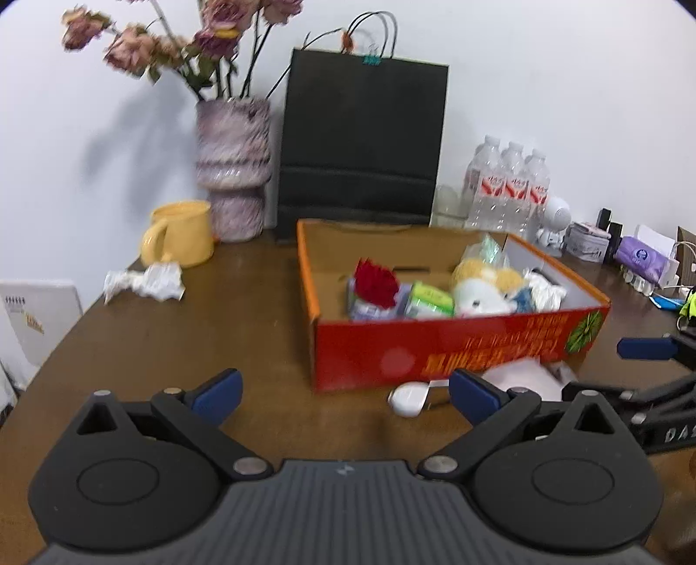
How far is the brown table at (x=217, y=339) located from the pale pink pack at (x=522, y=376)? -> 0.272 m.
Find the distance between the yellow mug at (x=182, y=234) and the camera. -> 0.404 m.
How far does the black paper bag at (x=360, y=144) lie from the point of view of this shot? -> 0.470 m.
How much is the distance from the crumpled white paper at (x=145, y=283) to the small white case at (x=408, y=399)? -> 0.329 m.
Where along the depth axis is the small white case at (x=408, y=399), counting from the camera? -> 0.233 m.
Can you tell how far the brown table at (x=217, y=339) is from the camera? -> 0.296 m.
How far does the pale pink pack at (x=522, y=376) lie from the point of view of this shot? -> 0.218 m.
